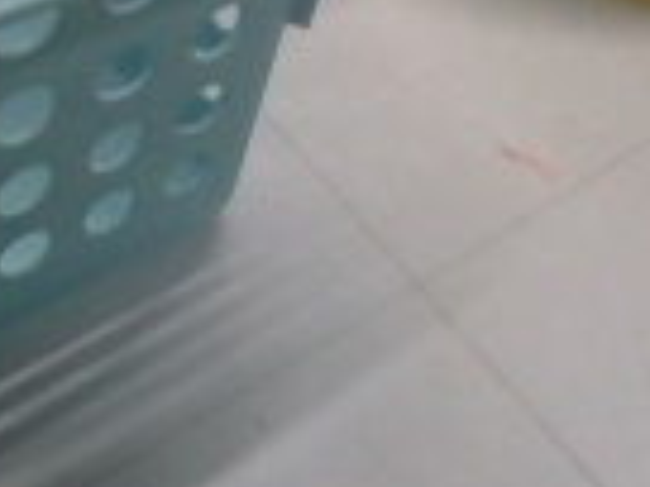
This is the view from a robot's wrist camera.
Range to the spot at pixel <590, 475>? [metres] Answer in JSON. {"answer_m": 0.176}
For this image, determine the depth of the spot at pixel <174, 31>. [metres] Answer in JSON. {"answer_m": 0.137}
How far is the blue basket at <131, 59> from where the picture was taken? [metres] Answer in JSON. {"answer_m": 0.141}
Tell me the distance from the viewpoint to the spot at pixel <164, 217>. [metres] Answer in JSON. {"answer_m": 0.177}
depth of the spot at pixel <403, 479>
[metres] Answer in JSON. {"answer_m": 0.168}
